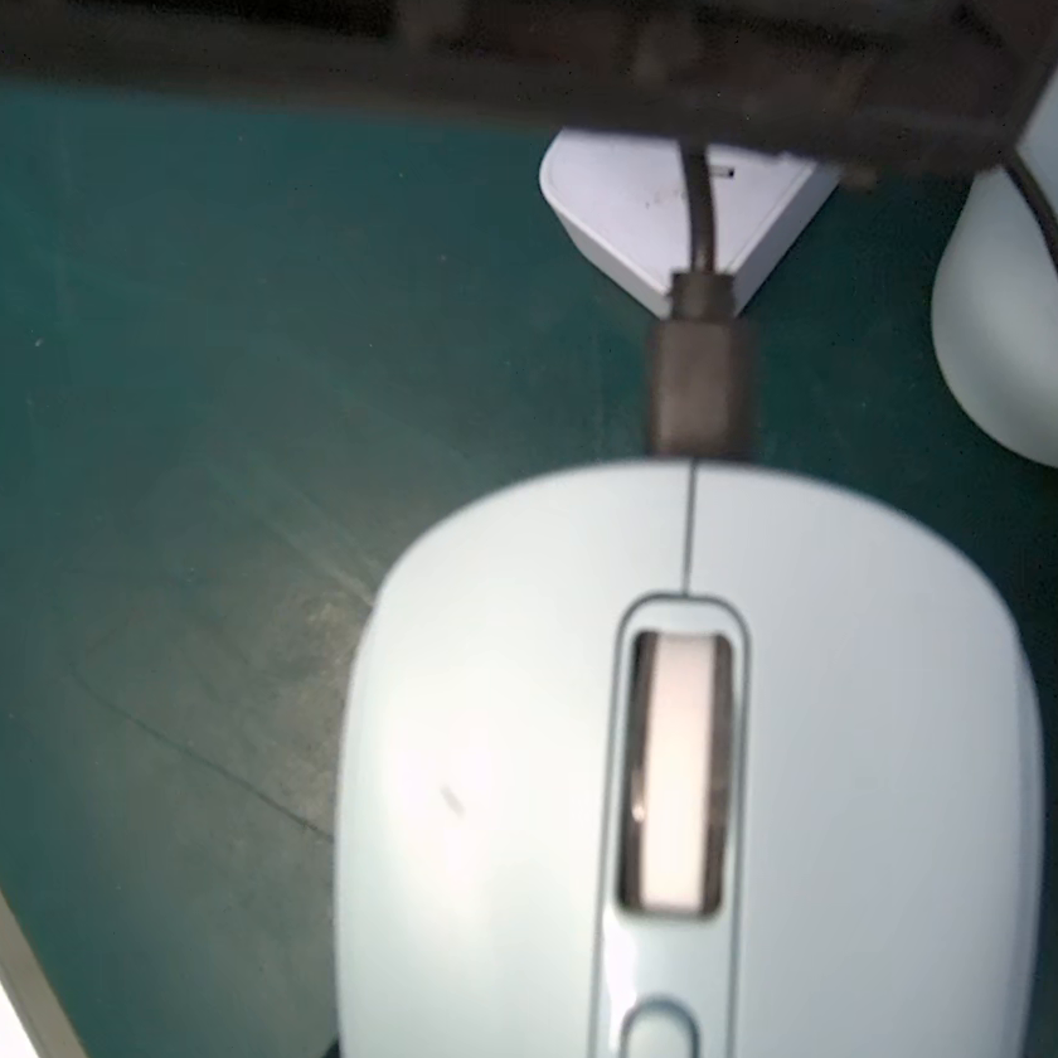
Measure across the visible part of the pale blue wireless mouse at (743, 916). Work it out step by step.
True size ≈ 5.9 cm
Endpoints: (338, 916), (1035, 916)
Apparent size = 1035 − 338 = 697 px
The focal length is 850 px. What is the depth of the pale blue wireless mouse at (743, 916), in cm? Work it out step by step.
Distance = focal length × true size / apparent size = 850 × 5.9 / 697 = 7.2 cm
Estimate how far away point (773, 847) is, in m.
0.07
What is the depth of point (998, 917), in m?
0.07
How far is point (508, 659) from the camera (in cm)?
7.0
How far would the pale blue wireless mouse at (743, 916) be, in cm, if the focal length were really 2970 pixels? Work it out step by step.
Distance = focal length × true size / apparent size = 2970 × 5.9 / 697 = 25.1 cm
